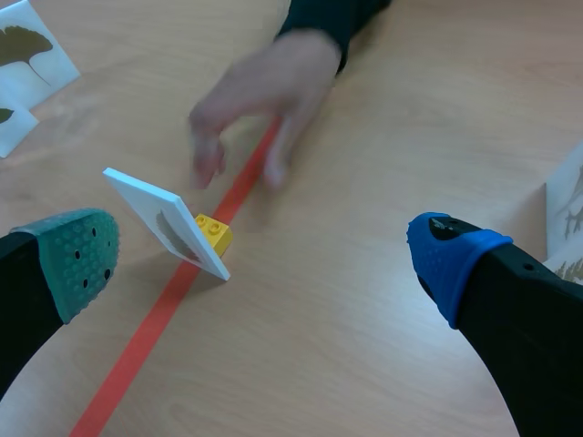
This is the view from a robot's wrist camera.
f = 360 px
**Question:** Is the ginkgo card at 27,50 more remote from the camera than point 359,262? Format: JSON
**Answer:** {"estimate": true}

